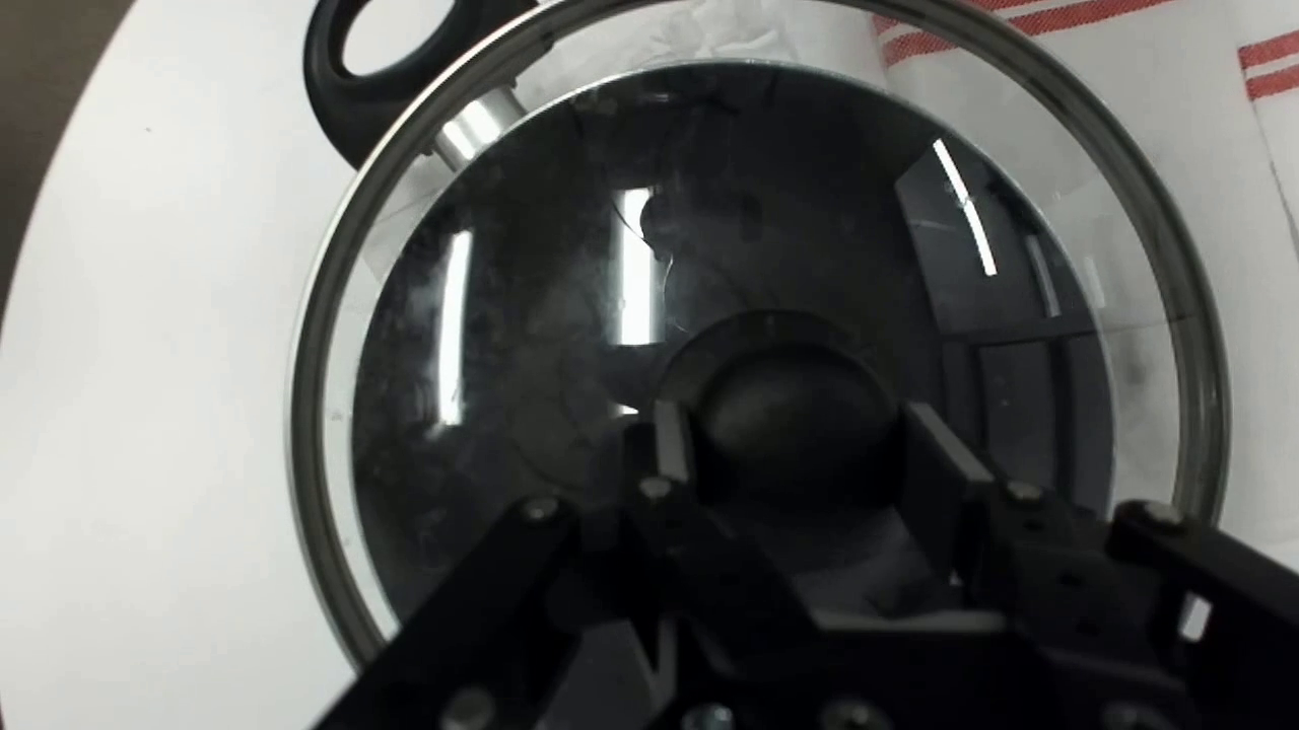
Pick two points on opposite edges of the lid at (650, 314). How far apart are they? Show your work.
Physical size ≈ 24.4 cm
Edges: (298, 346), (1198, 265)
Size in pixels = √((1198 - 298)² + (346 - 265)²) = 904 px
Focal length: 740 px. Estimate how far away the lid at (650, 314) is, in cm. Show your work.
Distance = focal length · physical size / size in pixels = 740 · 24.4 / 904 = 20.0 cm
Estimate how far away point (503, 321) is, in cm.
20.4
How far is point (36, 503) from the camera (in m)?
0.346
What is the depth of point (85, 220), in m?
0.342
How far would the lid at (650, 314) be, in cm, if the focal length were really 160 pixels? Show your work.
Distance = focal length · physical size / size in pixels = 160 · 24.4 / 904 = 4.3 cm
